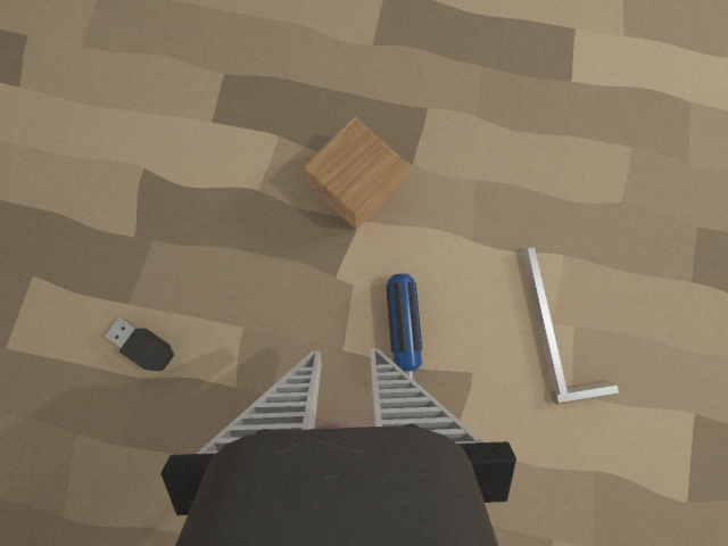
Relative to the camera, the plug seen at (140, 345) sits at a depth of 186 millimeters.
Judging by eye, the hex key seen at (551, 342) is 189 millimeters from the camera.
Pixel (286, 66) sits 219 millimeters from the camera.
From the viewpoint of this photo, the block seen at (355, 172) is 181 millimeters away.
